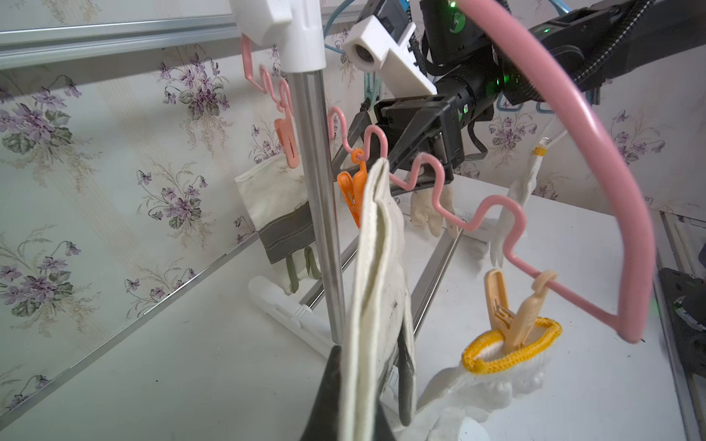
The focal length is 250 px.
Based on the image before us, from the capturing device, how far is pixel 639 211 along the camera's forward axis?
0.279 ft

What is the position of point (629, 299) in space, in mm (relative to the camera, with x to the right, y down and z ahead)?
(109, 30, 96)

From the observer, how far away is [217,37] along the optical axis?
1.310 ft

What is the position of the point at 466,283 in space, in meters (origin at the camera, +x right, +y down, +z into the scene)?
(0.219, 0.116, 0.460)

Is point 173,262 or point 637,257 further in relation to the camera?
point 173,262

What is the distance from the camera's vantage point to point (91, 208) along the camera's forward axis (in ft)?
1.241

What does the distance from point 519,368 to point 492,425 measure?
0.697 ft

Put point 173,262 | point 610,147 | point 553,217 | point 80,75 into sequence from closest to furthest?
point 610,147 → point 80,75 → point 173,262 → point 553,217

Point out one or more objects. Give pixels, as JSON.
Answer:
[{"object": "orange clip", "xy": [353, 190]}, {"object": "white knitted glove", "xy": [497, 382]}, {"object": "off-white canvas glove", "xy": [377, 266]}, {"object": "pink hanger", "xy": [610, 153]}]

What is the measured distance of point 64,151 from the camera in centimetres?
34.0

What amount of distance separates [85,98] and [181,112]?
0.396 ft

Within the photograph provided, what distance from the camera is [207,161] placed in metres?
0.503

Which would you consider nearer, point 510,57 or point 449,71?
point 510,57

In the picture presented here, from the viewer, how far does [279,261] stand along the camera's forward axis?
0.404m

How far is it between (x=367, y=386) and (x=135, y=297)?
0.561m

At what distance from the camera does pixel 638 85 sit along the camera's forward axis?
51.7cm

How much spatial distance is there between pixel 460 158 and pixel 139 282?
56.1cm

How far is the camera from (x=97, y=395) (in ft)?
1.158
